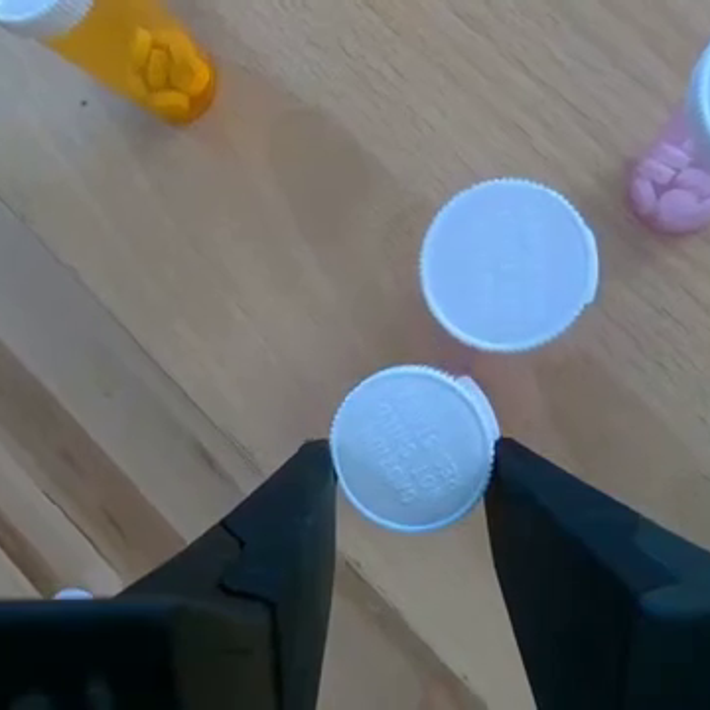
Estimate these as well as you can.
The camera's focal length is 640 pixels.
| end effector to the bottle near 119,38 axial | 2 inches. |
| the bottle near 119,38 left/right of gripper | Left. |
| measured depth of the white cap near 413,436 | 4 inches. |
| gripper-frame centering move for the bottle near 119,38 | Left: 2 inches, up: 3 inches. |
